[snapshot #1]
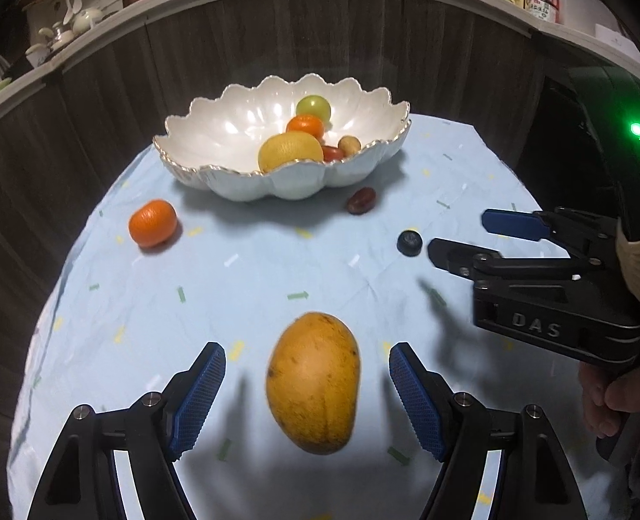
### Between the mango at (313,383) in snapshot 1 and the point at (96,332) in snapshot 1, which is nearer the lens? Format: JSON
{"estimate": "mango at (313,383) in snapshot 1"}

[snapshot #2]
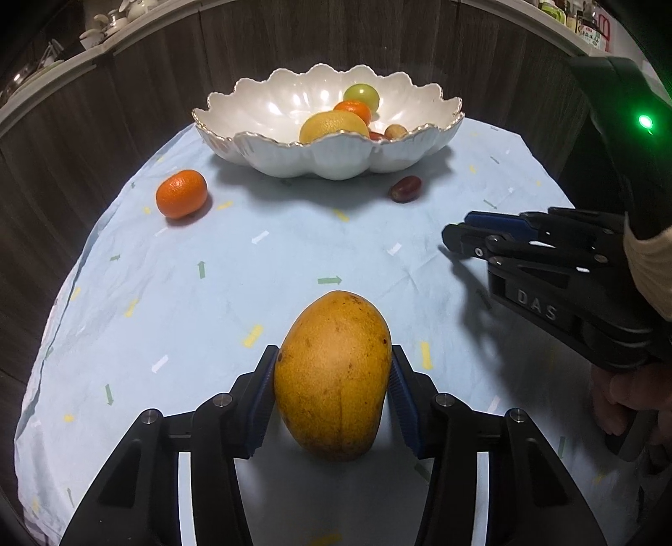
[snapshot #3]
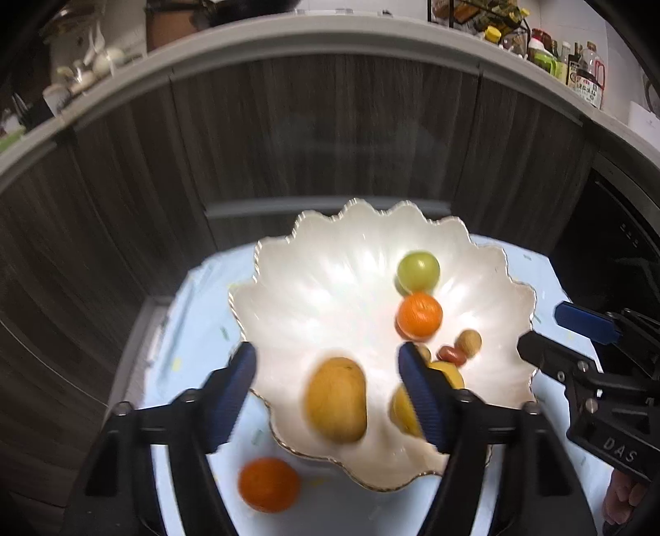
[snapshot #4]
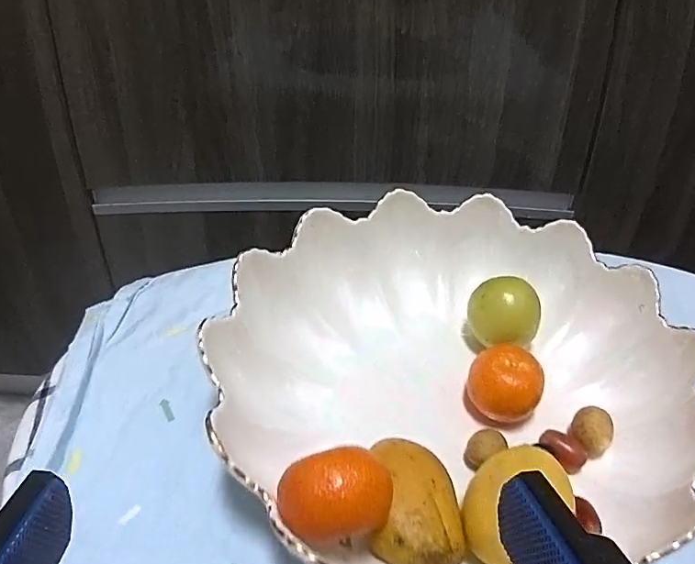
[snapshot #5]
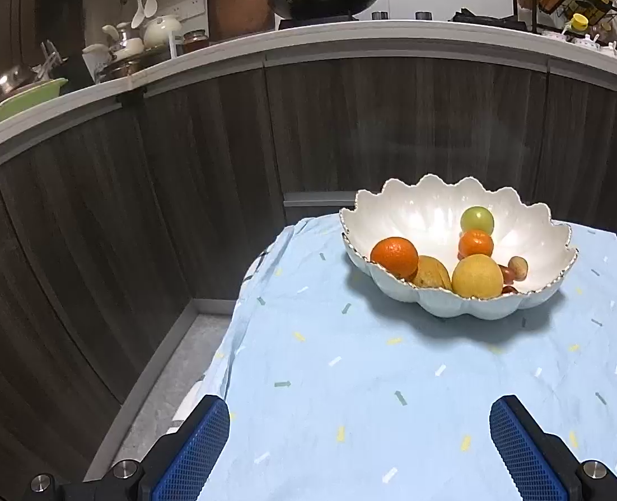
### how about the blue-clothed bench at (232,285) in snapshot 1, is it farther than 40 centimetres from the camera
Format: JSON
{"estimate": false}

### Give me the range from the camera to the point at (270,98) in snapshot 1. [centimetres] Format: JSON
{"estimate_cm": 34.7}

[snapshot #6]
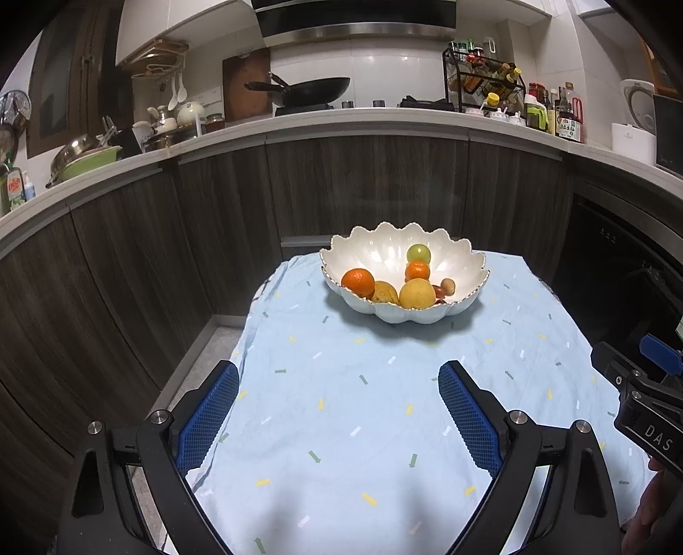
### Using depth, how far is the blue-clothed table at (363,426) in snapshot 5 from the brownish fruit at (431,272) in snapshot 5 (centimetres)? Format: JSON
{"estimate_cm": 16.9}

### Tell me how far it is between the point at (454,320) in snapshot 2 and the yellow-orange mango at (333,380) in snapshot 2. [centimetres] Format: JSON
{"estimate_cm": 9.0}

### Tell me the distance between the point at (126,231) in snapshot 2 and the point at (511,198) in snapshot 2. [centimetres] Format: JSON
{"estimate_cm": 38.6}

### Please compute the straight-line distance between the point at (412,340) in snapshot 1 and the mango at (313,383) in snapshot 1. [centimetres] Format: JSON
{"estimate_cm": 7.8}

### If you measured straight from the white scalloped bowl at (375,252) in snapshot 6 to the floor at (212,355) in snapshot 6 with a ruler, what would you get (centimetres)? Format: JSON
{"estimate_cm": 83.2}

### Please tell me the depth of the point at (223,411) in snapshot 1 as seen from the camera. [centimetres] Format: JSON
{"estimate_cm": 13.0}

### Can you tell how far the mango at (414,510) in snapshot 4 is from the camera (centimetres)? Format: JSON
{"estimate_cm": 23.0}

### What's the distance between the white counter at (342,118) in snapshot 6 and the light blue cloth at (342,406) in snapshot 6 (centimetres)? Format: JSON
{"estimate_cm": 66.4}

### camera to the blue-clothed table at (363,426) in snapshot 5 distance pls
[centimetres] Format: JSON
{"estimate_cm": 23.7}

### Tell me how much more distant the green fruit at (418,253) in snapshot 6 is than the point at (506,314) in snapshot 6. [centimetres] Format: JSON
{"estimate_cm": 10.0}

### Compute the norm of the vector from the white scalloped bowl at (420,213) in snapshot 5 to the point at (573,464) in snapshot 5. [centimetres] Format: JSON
{"estimate_cm": 45.1}

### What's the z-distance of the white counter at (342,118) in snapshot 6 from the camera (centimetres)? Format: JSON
{"estimate_cm": 58.7}

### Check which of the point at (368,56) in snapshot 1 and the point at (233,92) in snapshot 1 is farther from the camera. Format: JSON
{"estimate": "point at (368,56) in snapshot 1"}

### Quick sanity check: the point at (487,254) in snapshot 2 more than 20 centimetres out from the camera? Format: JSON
{"estimate": false}

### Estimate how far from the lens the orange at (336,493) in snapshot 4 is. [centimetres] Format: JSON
{"estimate_cm": 20.6}

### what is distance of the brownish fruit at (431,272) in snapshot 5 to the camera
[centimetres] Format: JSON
{"estimate_cm": 32.9}

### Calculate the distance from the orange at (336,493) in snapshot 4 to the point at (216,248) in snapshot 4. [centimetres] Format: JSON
{"estimate_cm": 50.5}

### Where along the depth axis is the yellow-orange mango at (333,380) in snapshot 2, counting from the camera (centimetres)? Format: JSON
{"estimate_cm": 9.0}

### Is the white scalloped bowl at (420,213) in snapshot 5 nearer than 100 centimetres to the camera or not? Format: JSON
{"estimate": true}

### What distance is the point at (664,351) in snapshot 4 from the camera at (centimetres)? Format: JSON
{"estimate_cm": 30.6}

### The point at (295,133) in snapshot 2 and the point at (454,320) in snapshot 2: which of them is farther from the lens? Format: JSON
{"estimate": "point at (295,133) in snapshot 2"}

